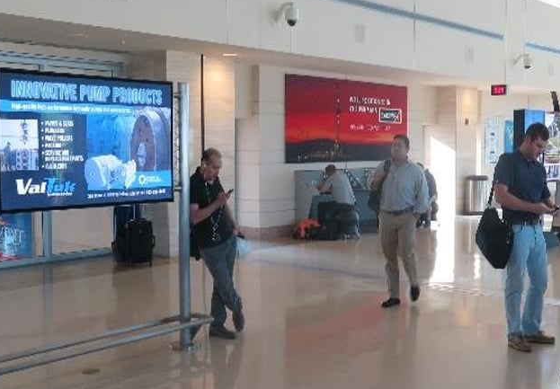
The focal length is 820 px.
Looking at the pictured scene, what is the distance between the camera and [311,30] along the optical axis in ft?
40.2

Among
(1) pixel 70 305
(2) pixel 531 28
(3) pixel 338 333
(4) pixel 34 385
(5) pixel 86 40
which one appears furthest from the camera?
(2) pixel 531 28

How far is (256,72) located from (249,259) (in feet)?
12.5

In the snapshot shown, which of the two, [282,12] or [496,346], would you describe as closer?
[496,346]

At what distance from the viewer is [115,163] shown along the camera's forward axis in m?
5.91

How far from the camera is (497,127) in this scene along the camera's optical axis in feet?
69.4

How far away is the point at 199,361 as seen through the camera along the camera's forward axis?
20.3 ft

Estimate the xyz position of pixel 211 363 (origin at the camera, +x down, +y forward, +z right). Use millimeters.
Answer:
(1263, 6101, -511)

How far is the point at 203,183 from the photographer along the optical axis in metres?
6.63

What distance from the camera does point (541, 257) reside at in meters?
6.27

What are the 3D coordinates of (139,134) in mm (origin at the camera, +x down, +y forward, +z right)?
(-443, 6105, -1033)

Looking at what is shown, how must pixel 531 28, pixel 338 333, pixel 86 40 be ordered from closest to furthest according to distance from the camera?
pixel 338 333 → pixel 86 40 → pixel 531 28

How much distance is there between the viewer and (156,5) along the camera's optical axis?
9.93m

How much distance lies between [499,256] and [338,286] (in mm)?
3391

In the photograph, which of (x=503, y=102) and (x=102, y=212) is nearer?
(x=102, y=212)

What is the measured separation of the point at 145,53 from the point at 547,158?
6.53 metres

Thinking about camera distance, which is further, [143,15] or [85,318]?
[143,15]

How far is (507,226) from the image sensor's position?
6.18 metres

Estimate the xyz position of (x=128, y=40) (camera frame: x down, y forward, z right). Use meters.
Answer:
(-1.96, 10.64, -1.94)

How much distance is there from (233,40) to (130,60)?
186cm

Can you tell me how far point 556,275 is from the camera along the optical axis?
10039 mm

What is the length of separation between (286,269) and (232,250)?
3.97 metres

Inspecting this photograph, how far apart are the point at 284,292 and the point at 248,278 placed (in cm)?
108
